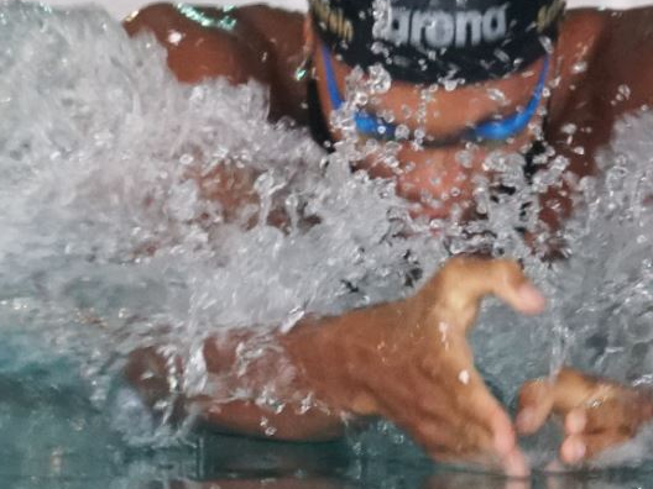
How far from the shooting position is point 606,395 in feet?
15.3

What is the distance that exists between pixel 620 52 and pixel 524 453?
1.54 m

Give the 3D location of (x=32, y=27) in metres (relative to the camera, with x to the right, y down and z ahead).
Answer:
(-0.39, -0.29, 6.45)

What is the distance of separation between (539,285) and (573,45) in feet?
2.52

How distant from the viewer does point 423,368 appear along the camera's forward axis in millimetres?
4548

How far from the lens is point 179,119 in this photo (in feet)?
19.8

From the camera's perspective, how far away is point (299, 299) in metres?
5.45

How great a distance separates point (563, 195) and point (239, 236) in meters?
0.40

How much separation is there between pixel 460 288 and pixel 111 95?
176 centimetres

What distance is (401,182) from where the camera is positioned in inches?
212

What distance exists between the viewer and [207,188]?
5.93m

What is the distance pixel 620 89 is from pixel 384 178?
79cm

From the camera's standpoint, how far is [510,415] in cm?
537

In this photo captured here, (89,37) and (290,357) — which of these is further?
(89,37)

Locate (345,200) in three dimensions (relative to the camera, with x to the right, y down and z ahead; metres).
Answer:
(0.02, -0.05, 5.38)

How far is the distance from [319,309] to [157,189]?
0.64 meters

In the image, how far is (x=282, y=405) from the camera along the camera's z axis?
202 inches

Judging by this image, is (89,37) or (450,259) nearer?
(450,259)

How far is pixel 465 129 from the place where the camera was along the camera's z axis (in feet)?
17.6

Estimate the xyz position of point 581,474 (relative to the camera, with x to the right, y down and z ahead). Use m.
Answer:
(0.25, 0.22, 4.69)
